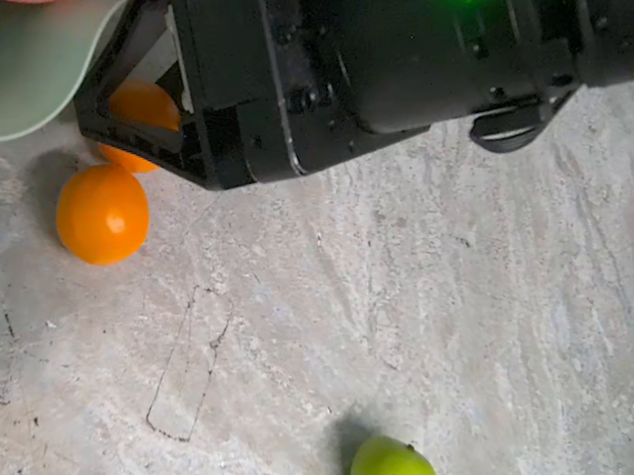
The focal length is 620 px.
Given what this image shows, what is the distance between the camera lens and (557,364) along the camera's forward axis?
1.138ft

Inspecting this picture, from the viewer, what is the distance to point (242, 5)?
14.0 cm

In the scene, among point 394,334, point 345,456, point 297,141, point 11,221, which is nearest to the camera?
point 297,141

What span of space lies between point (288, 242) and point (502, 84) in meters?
0.137

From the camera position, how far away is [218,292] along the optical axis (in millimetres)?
247

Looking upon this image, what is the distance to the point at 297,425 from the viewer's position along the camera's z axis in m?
0.254

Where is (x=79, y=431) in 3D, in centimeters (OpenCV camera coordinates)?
(-8.4, 6.3, 20.7)

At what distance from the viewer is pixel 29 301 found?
20.6cm

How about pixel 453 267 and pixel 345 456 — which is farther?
pixel 453 267

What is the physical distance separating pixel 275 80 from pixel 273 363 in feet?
0.460

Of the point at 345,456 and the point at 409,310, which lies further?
the point at 409,310

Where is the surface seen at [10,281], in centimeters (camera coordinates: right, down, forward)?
(-10.8, 1.5, 20.3)

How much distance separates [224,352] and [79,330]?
5.8cm

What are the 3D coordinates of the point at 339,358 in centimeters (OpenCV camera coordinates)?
(0.7, 4.8, 27.3)

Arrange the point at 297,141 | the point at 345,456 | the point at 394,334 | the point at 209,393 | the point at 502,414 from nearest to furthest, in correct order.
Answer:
the point at 297,141 < the point at 209,393 < the point at 345,456 < the point at 394,334 < the point at 502,414

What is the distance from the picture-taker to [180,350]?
9.19 inches

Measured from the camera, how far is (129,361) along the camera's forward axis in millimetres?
222

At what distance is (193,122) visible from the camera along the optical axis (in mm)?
166

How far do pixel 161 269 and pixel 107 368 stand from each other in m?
0.041

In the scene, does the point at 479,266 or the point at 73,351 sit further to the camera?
the point at 479,266

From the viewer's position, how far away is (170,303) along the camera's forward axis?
23.5cm

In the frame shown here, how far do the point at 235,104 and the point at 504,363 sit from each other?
0.226 m

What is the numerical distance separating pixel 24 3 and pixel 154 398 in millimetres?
136
